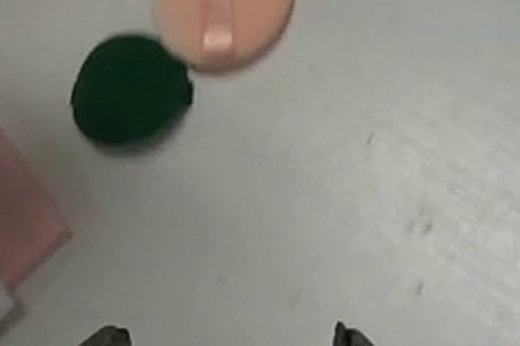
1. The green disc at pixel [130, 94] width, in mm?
47
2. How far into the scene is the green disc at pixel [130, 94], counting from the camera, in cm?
35.9
